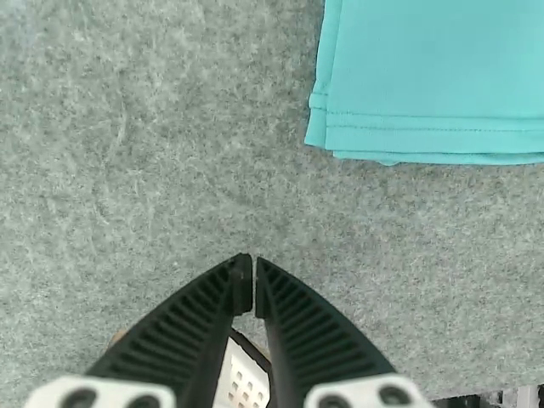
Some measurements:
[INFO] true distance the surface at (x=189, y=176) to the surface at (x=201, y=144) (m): 0.021
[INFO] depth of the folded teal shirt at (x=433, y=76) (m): 0.187
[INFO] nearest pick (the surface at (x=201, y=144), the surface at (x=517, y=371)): surface at (x=201, y=144)
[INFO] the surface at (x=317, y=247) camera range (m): 0.245
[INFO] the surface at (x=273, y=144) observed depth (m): 0.224
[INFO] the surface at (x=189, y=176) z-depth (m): 0.227
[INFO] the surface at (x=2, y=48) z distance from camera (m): 0.202
